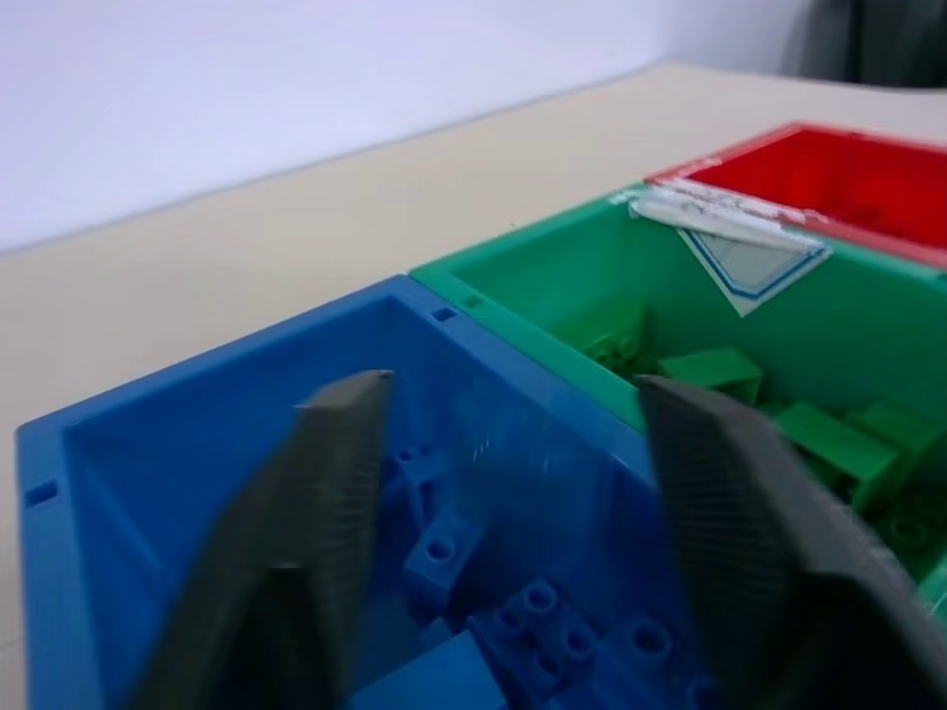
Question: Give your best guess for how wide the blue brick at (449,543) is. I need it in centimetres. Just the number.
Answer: 1.8

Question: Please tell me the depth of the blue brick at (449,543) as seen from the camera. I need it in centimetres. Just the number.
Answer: 18.7

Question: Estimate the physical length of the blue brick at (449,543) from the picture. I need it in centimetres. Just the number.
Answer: 2.9

